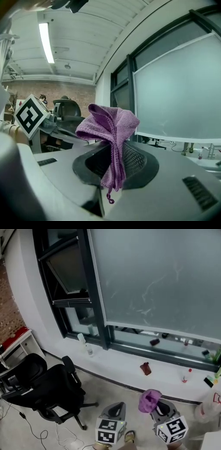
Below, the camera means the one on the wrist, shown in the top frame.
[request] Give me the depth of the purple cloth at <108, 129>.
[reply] 10 centimetres
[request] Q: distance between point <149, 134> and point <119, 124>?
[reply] 105 centimetres
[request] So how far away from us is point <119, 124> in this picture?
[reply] 10 centimetres
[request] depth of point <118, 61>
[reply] 155 centimetres
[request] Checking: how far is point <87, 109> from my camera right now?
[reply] 276 centimetres
